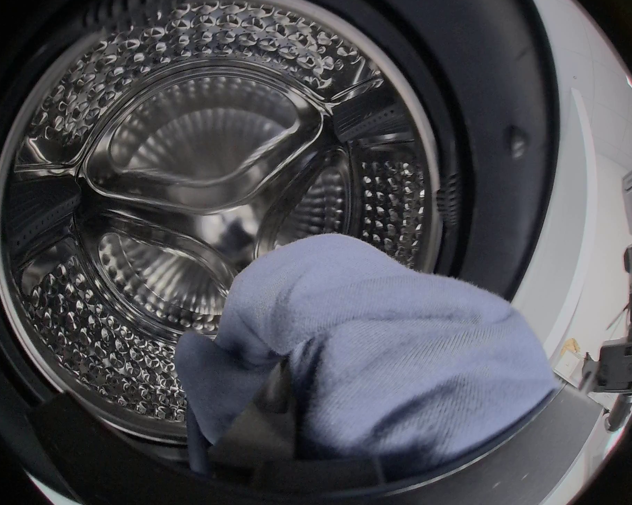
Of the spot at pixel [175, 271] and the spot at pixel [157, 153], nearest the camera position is the spot at pixel [157, 153].
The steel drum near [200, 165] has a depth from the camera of 8 in.
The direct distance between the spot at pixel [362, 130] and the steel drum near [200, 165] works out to 9 in.
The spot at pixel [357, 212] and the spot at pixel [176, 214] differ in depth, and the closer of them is the spot at pixel [176, 214].
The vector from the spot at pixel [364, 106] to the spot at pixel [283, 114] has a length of 5 in.
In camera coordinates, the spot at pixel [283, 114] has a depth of 10 in.
